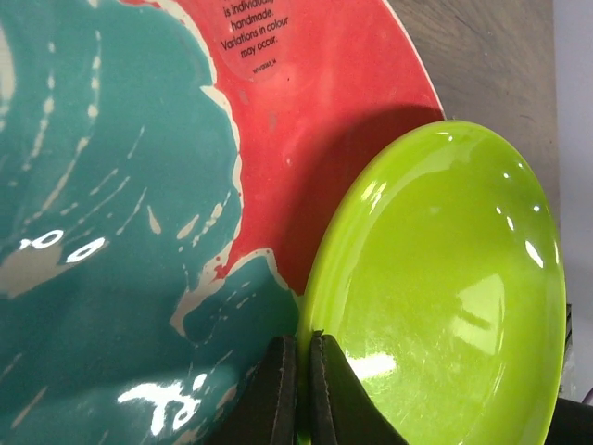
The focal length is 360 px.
How far away does the point at x=356, y=137 sit from the point where this was shot?
Answer: 4.8in
What's the depth to the point at x=225, y=31?
Answer: 3.1in
Where along the depth axis is the point at x=444, y=151, counting from the camera?
Answer: 5.5in
For this photo, is the point at x=16, y=32 or the point at x=510, y=100 closer to the camera?
Answer: the point at x=16, y=32
